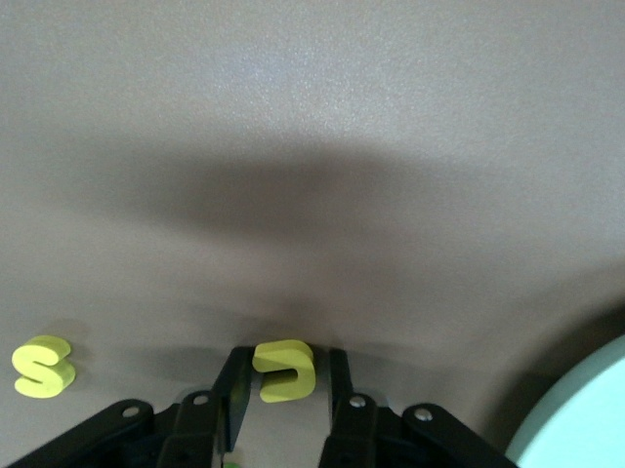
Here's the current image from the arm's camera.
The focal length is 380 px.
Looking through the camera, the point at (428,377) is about 0.157 m away.
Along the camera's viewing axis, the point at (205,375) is 0.159 m out.
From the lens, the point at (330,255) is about 0.145 m away.
